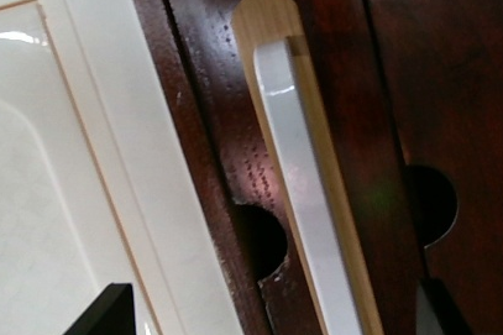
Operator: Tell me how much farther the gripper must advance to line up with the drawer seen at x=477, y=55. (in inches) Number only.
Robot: 2.1
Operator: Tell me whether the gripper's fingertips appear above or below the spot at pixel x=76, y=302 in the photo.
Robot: above
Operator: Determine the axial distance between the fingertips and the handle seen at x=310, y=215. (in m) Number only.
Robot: 0.025
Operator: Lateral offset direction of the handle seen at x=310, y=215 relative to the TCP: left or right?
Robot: right
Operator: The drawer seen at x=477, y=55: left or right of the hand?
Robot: right
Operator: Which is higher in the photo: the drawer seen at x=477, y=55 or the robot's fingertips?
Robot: the drawer seen at x=477, y=55
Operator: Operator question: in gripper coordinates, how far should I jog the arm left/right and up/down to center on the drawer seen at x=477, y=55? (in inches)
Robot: 3.4 to the right, then 2.7 up
